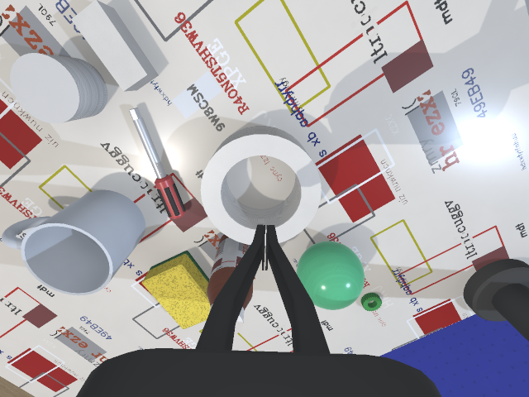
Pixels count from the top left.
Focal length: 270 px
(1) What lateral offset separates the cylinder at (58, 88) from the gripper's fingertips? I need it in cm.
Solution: Left: 16.9 cm.
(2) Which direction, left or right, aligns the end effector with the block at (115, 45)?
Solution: Left.
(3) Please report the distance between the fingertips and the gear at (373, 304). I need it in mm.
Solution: 257 mm.
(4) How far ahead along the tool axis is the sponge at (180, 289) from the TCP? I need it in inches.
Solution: 3.1 in.
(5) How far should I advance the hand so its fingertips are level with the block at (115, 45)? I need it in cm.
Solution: 8.1 cm.
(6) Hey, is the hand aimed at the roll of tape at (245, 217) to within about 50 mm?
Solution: Yes.
